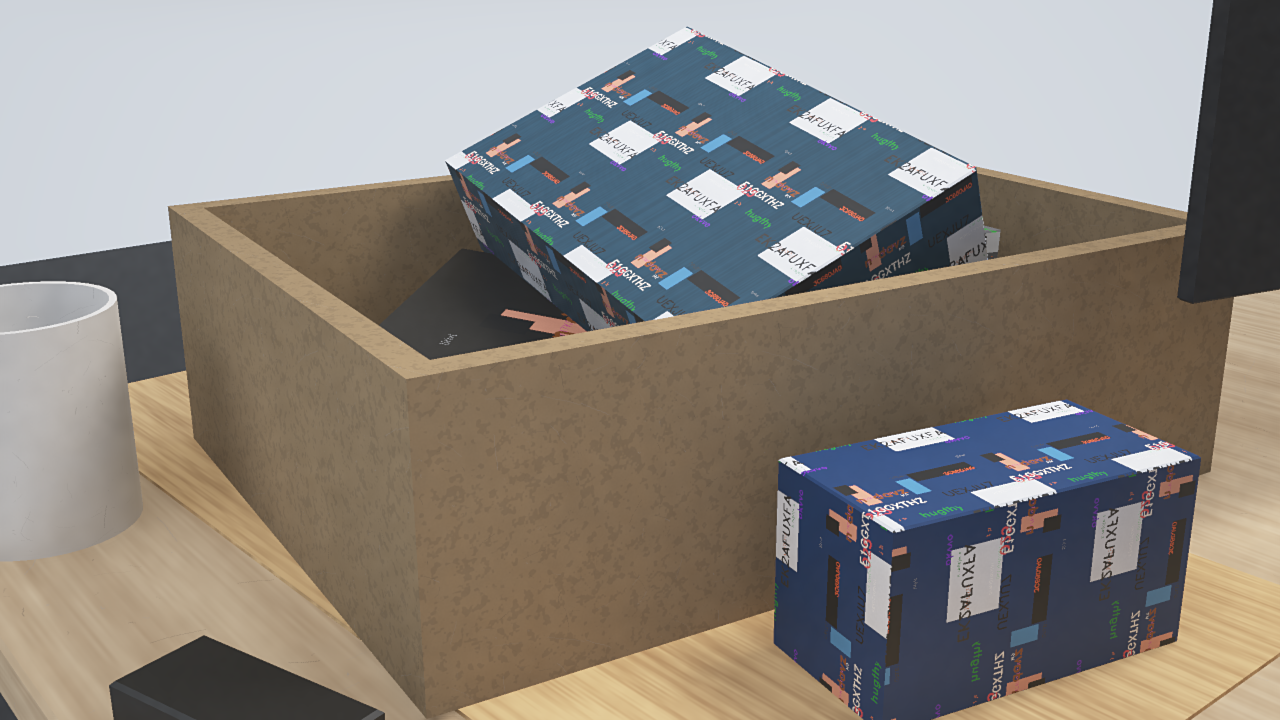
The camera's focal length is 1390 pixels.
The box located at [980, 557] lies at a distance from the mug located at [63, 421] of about 37.0cm.
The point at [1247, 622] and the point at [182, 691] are 38.3cm apart.
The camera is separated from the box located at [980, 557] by 45.1cm.
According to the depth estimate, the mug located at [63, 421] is 57.3cm from the camera.
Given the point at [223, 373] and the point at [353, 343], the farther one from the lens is the point at [223, 373].
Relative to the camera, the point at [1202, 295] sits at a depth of 53.9cm.
